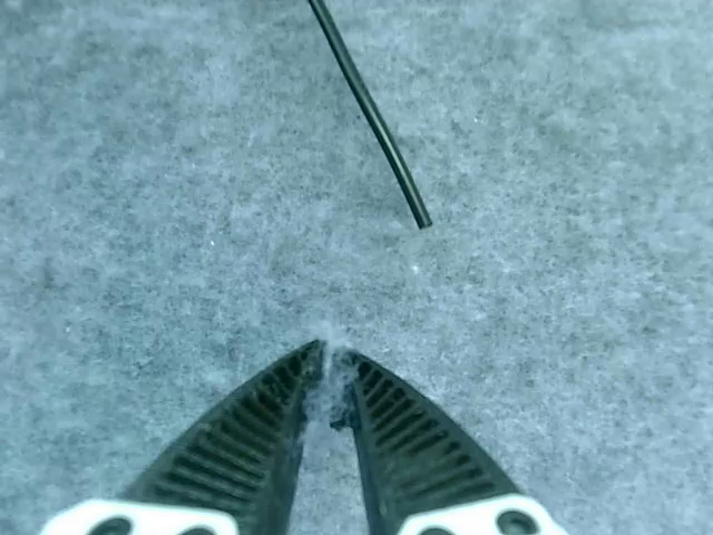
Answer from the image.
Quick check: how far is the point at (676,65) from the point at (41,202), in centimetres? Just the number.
18.1

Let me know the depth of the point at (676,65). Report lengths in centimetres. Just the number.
14.2

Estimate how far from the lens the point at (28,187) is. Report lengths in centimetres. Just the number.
13.9

